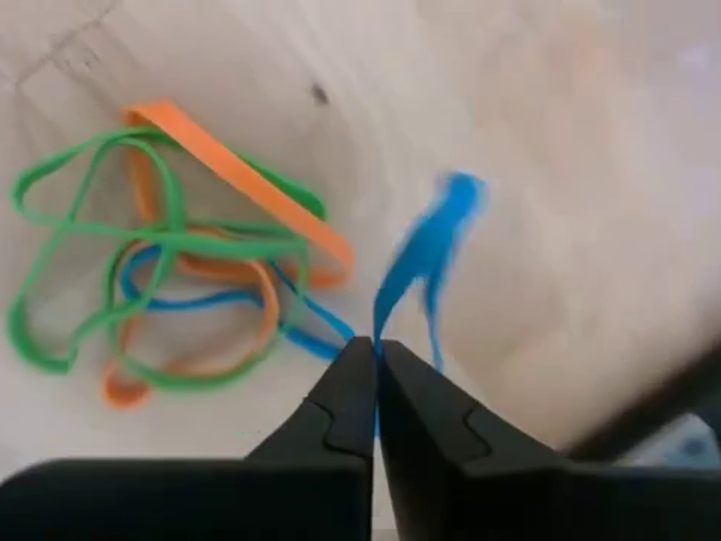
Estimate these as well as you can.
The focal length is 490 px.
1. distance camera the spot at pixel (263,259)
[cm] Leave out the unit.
13.9
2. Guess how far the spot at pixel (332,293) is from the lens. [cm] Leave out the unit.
15.9
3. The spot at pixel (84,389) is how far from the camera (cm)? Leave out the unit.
14.7
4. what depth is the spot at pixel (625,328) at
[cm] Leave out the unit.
20.4
